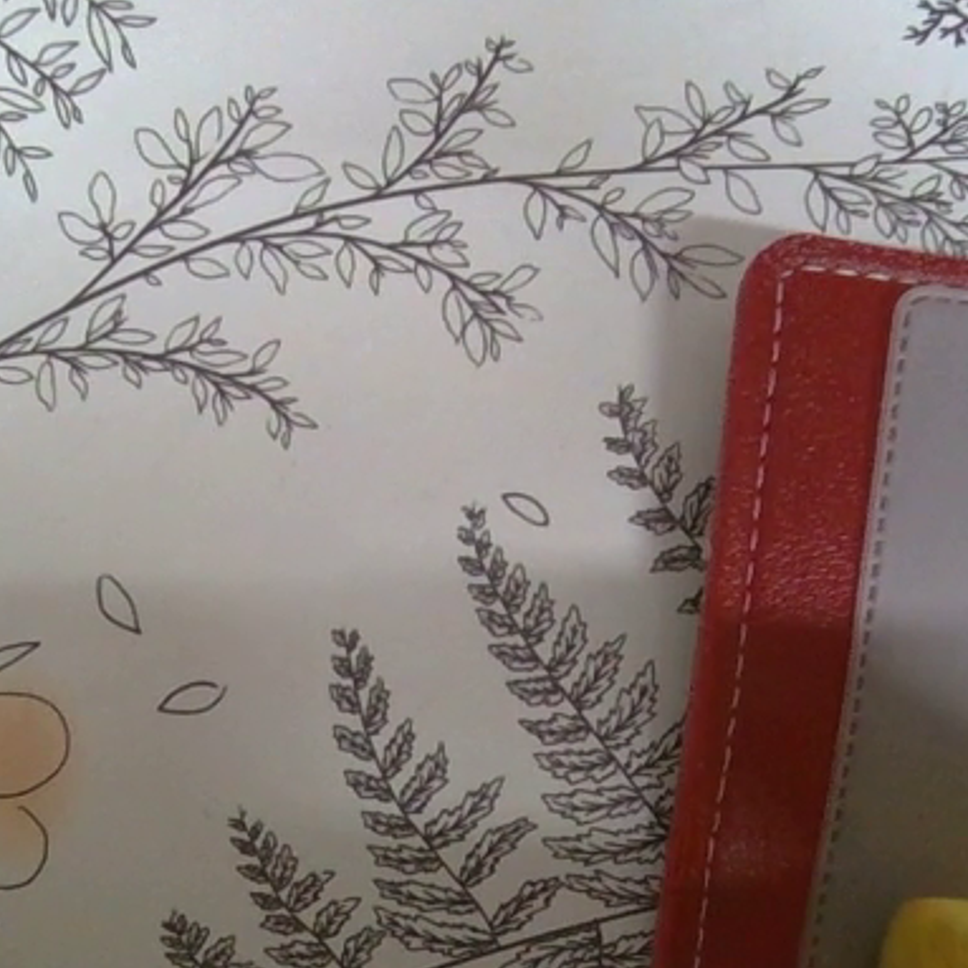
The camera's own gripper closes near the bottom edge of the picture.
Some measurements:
Input: Left or right: where is the card holder at (724, 746) relative to the jaws?
1. left
2. right
Output: 2
Input: What is the distance between the camera and the card holder at (724, 746)?
1. 0.05 meters
2. 0.09 meters
3. 0.03 meters
Output: 2
Input: Based on the wrist camera image, which vertical direction must the end effector shift to point directly at the card holder at (724, 746)?
1. up
2. down
Output: 1
